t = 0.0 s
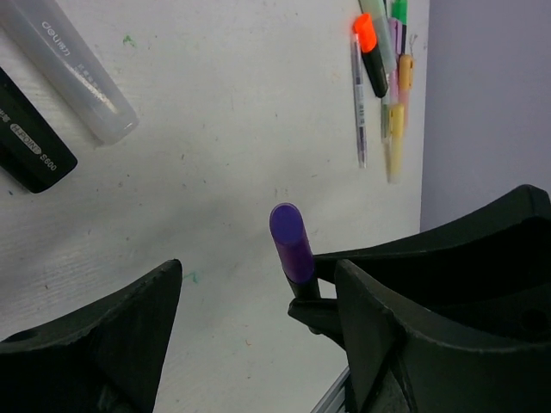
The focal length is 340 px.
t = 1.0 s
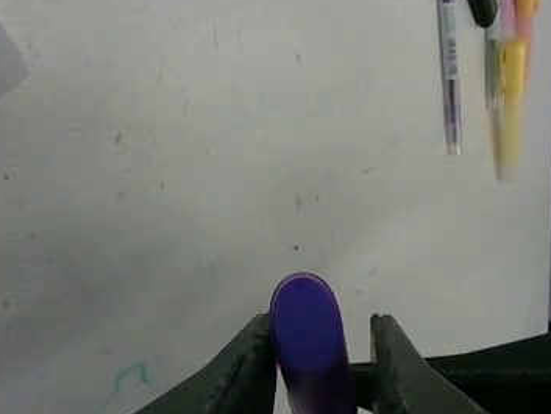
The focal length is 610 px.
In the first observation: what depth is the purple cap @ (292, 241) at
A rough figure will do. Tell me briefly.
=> The purple cap @ (292, 241) appears at a camera distance of 15cm.
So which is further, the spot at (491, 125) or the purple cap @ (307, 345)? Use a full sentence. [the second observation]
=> Between the spot at (491, 125) and the purple cap @ (307, 345), the one lying at greater depth is the spot at (491, 125).
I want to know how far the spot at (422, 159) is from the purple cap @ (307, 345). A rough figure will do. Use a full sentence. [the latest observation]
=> The distance of the spot at (422, 159) from the purple cap @ (307, 345) is about 27cm.
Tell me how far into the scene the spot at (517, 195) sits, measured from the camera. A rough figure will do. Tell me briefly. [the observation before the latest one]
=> From the lens, the spot at (517, 195) is about 15cm away.
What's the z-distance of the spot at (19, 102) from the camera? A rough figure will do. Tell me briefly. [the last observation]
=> Measured from the camera, the spot at (19, 102) is 18cm away.
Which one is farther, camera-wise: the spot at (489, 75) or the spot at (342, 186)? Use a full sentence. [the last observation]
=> Comparing the spot at (342, 186) and the spot at (489, 75), the more distant object is the spot at (489, 75).
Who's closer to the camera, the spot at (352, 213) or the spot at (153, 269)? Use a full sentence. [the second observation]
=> Of the spot at (352, 213) and the spot at (153, 269), nearest the camera position is the spot at (153, 269).
